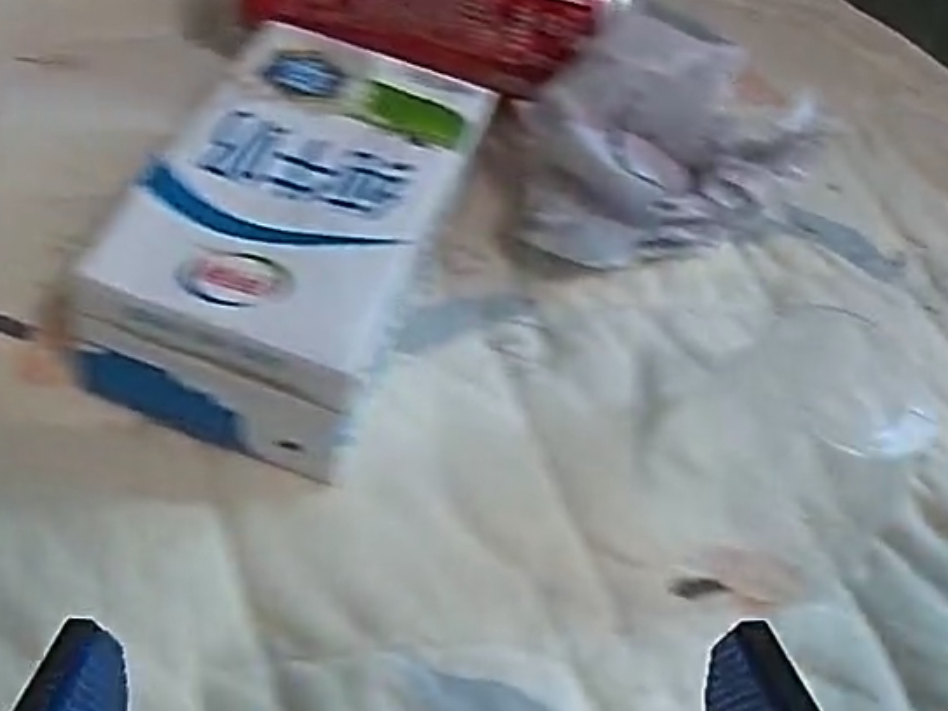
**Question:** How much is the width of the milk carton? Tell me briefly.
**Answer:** I'd put it at 6.6 centimetres.

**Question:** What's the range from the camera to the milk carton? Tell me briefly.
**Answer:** Depth: 21.4 centimetres.

